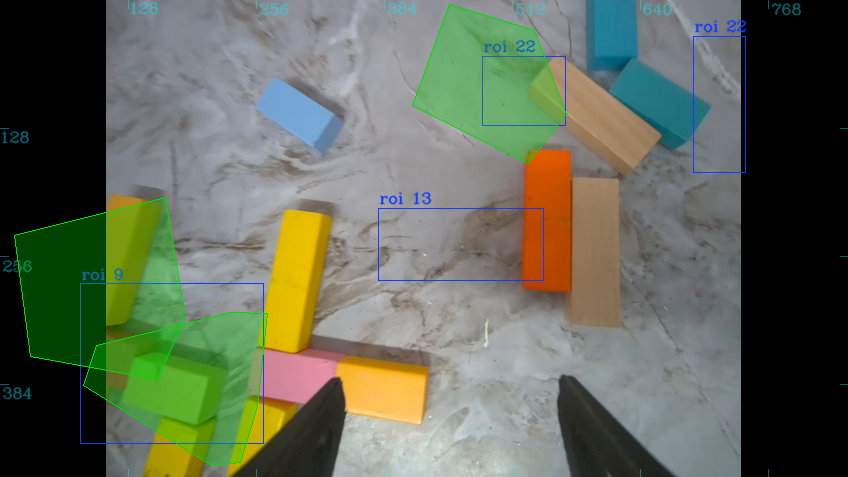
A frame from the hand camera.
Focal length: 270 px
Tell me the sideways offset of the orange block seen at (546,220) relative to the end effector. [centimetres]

6.1 right

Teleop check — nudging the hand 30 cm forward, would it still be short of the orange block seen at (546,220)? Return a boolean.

False

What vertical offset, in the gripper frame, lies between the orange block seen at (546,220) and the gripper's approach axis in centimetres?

1.8 up

